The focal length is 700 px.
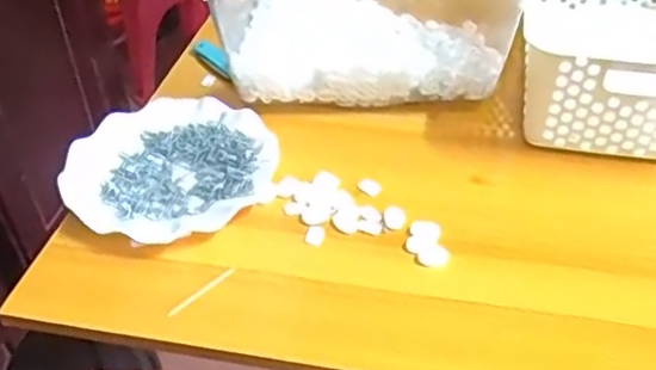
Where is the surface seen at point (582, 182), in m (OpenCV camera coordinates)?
(0.228, -0.003, 0.623)

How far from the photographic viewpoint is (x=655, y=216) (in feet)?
1.92

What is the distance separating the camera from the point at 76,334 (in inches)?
20.27

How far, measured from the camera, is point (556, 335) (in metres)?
0.50

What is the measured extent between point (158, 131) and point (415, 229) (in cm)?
26.7

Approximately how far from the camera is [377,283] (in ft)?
1.75

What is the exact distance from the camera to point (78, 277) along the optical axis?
1.761ft

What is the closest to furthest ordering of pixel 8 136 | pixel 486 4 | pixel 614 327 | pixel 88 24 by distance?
pixel 614 327 < pixel 486 4 < pixel 8 136 < pixel 88 24

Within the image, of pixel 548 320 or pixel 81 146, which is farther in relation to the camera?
pixel 81 146

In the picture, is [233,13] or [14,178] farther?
[14,178]

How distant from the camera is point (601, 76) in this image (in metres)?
0.57

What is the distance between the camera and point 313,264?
551 millimetres

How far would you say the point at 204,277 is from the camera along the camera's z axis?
1.781 feet

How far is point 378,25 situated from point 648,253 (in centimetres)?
40.4

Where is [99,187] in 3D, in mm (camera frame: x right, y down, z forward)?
(-197, 3, 600)

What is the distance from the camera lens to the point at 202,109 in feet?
2.21

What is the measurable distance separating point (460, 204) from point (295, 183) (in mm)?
145

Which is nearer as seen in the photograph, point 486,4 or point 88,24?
point 486,4

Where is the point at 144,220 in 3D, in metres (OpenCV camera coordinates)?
(-0.152, 0.029, 0.577)

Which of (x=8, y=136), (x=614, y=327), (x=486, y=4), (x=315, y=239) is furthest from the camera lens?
(x=8, y=136)

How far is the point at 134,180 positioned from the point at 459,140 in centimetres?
30.3

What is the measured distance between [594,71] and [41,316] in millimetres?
475

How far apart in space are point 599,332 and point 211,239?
0.31m
